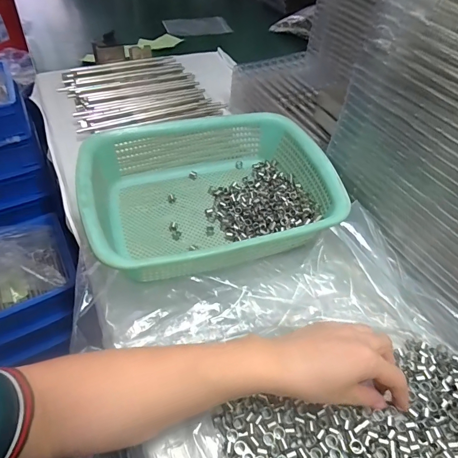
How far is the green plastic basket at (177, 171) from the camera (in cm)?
45.6
